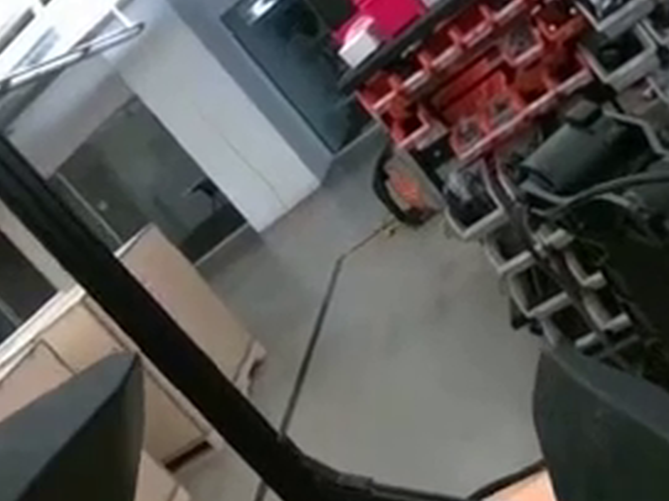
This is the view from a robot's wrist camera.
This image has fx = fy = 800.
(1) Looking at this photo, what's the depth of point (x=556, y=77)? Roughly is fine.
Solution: It's about 7 ft away.
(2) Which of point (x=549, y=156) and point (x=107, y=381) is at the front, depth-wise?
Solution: Point (x=107, y=381), it seems.
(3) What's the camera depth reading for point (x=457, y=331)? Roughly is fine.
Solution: Roughly 11 ft.
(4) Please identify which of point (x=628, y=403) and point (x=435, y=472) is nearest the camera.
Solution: It's point (x=628, y=403).
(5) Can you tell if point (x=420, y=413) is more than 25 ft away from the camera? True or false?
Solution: False
